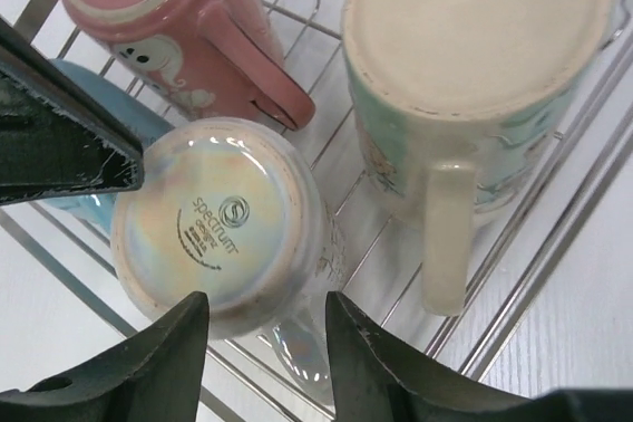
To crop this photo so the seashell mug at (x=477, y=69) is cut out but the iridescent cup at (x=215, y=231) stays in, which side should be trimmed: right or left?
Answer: Right
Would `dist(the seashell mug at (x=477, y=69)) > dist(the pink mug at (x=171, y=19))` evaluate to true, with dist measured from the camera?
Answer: No
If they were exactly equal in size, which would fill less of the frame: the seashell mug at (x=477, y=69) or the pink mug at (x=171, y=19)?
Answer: The pink mug
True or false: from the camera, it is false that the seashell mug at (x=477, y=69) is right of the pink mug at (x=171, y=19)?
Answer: False
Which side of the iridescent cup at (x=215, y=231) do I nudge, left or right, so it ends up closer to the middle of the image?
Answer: Left
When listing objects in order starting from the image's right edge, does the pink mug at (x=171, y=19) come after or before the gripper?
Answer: After
